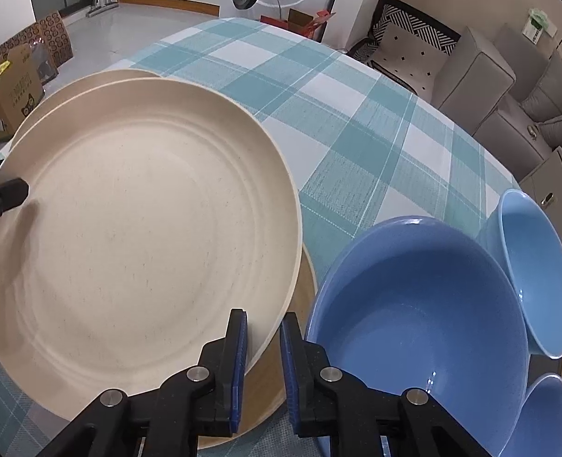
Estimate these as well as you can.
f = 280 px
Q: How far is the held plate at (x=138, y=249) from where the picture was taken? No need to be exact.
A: Roughly 14 cm
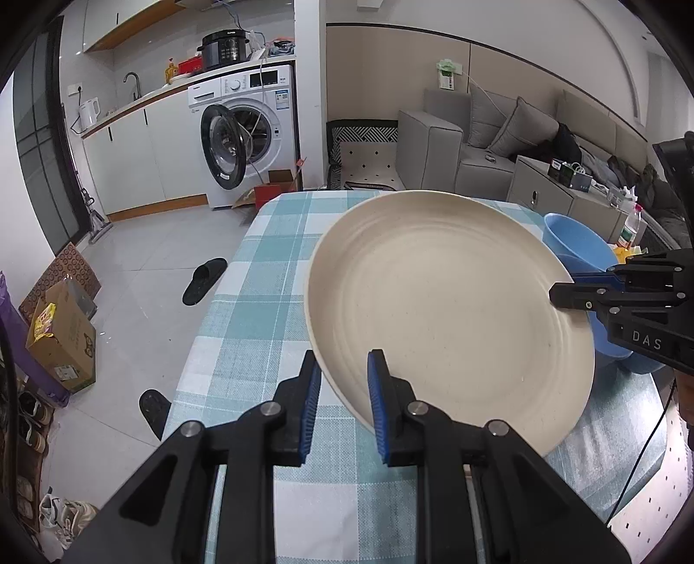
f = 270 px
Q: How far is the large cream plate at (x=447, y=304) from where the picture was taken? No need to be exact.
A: Roughly 16 cm
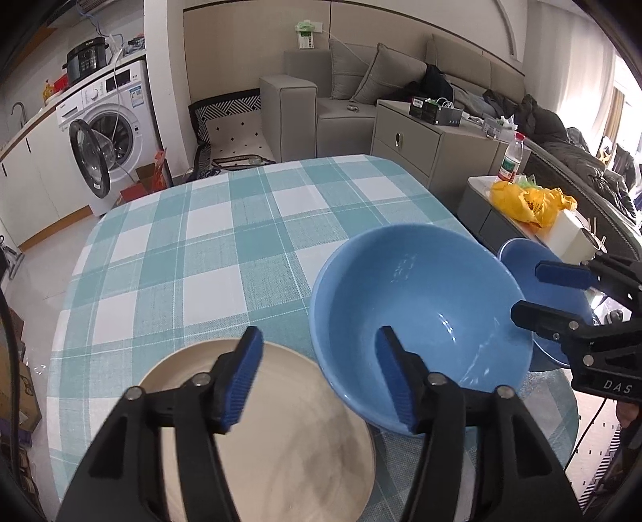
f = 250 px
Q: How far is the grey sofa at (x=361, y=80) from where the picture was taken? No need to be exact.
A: Roughly 123 cm
